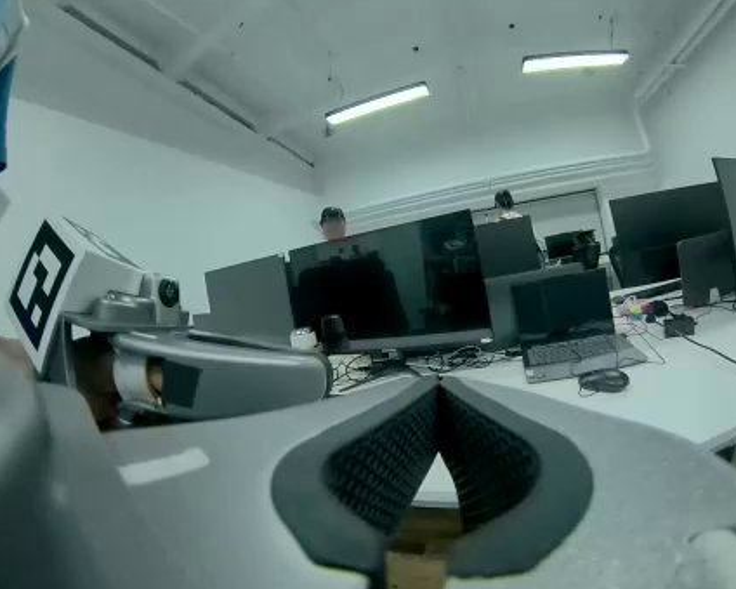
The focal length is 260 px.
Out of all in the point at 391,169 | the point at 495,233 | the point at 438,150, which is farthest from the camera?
the point at 391,169

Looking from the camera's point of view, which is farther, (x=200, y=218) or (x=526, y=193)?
(x=526, y=193)

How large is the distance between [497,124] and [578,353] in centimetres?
356.5

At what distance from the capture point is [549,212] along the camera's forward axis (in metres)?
3.05

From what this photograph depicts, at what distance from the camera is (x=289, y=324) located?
3.188 ft

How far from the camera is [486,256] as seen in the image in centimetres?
94.6

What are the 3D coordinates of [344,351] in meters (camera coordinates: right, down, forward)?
(-0.078, 0.184, 0.868)

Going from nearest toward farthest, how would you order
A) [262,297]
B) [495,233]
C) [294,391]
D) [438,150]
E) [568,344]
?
[294,391] < [568,344] < [495,233] < [262,297] < [438,150]

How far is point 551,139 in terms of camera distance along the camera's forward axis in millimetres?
2512

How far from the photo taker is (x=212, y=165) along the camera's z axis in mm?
2672

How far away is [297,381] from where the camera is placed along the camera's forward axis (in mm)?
126

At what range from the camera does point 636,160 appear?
77.76 inches

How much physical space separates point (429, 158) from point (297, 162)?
2.18 metres

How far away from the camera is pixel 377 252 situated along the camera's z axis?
0.75m

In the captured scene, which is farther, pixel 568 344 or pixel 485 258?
pixel 485 258

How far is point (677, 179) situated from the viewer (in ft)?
5.00

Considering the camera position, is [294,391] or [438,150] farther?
[438,150]

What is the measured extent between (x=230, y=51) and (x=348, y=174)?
2.42 m

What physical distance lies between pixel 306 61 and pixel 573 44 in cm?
308.9

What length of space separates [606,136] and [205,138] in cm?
505.3

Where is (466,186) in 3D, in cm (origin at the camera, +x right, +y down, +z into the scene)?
(126.6, -143.0, 310.0)

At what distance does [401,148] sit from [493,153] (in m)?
1.39

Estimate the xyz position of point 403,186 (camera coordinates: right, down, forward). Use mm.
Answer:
(477, -1570, 3601)
